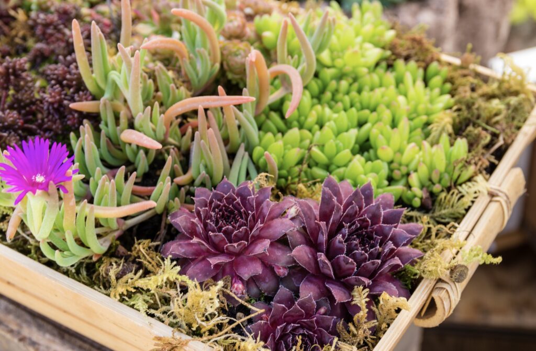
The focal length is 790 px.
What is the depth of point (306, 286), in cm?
41.3
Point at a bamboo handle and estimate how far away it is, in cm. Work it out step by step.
Location: (477, 237)
Edge pixels: (426, 326), (521, 171)
Apparent span = √((521 − 426)² + (326 − 171)²) = 182 px
True span ≈ 10.8 cm
Distance from the camera = focal length × true span / apparent span = 790 × 10.8 / 182 = 46.9 cm
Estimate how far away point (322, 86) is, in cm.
55.1
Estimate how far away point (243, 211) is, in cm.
42.2
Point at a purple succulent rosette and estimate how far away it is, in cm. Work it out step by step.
Location: (352, 244)
Edge pixels: (318, 299), (383, 194)
Apparent span = √((383 − 318)² + (299 − 194)²) = 123 px
True span ≈ 6.6 cm
Distance from the camera = focal length × true span / apparent span = 790 × 6.6 / 123 = 42.4 cm
